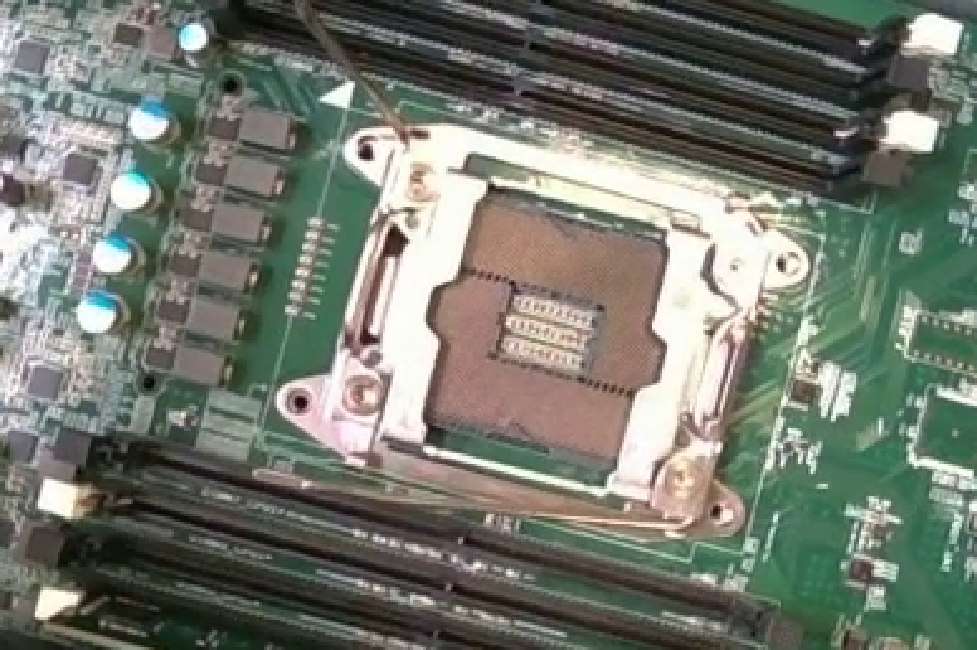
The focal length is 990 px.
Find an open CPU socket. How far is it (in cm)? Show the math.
Location: (537, 331)
Edge pixels: (355, 283), (735, 382)
Size in the image = sqrt((735 - 355)^2 + (382 - 283)^2) = 393 px
Physical size ≈ 8.4 cm
Distance = focal length * physical size / size in the image = 990 * 8.4 / 393 = 21.2 cm
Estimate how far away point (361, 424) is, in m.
0.21
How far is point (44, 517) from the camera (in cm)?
21.3
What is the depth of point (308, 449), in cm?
21.4
